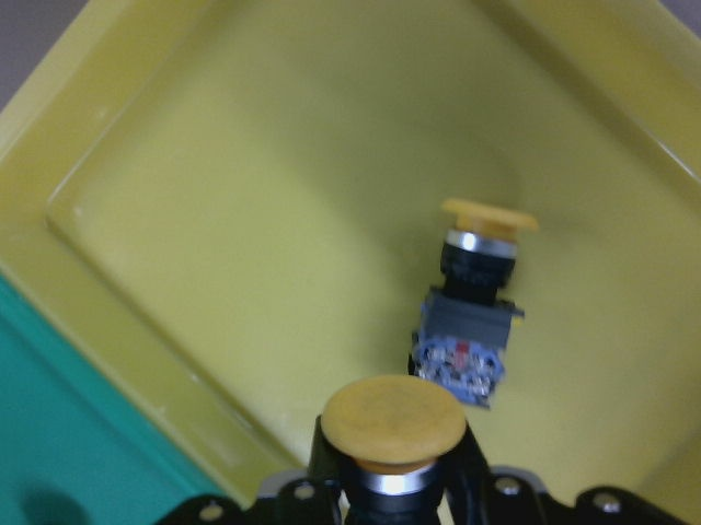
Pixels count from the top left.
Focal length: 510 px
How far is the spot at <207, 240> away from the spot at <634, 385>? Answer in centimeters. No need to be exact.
20
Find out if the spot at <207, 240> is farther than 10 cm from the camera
Yep
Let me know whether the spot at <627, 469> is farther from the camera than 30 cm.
Nope
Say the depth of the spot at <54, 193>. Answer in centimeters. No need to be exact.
24
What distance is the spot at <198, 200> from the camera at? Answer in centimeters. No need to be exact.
23
